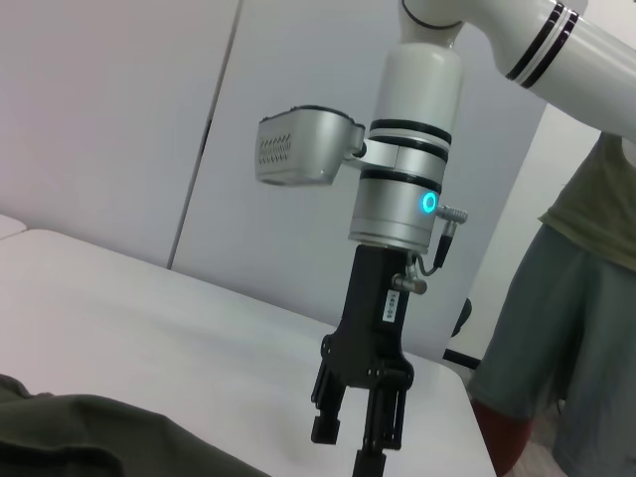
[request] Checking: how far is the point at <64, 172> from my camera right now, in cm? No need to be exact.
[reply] 80 cm
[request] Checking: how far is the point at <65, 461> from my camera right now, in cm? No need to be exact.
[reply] 37 cm
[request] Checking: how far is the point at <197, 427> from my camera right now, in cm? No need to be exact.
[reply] 49 cm
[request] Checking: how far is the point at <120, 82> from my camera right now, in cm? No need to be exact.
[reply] 77 cm
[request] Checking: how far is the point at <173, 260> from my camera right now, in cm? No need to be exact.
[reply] 82 cm
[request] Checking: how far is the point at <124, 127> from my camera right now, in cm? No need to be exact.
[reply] 78 cm
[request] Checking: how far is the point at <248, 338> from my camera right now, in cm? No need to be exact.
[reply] 68 cm
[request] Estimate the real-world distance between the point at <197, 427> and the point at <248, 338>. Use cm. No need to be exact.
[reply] 20 cm
